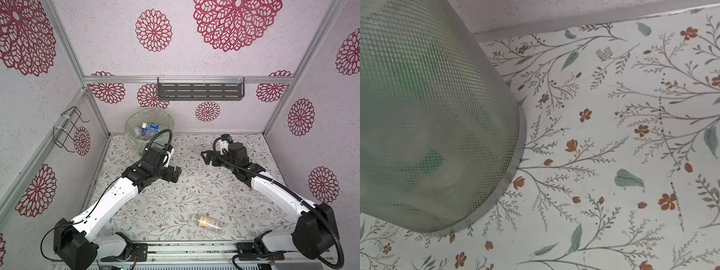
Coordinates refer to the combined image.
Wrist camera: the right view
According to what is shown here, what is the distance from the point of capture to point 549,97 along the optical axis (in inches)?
18.42

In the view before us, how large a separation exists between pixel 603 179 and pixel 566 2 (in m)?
0.296

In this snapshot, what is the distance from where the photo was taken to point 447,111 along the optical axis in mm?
344

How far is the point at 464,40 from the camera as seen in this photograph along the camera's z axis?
1.213ft

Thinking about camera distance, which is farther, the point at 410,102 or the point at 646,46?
the point at 646,46

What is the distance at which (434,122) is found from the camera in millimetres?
335

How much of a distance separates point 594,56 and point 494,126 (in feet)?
0.549

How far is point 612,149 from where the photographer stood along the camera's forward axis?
382mm

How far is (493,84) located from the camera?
40.0cm

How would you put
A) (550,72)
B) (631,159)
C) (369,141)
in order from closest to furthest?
1. (369,141)
2. (631,159)
3. (550,72)

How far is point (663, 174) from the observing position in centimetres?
33.9

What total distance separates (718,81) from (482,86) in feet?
0.805

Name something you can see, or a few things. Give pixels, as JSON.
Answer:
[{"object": "mesh bin", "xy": [381, 98]}]

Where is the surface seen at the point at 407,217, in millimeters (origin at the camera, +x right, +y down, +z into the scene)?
(-142, 84, 380)

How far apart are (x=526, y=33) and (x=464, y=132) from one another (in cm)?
25.8

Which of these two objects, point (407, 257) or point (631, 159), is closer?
point (631, 159)

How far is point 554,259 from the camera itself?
34.8 centimetres

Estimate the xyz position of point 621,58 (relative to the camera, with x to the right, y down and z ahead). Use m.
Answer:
(0.102, -0.088, 0.443)
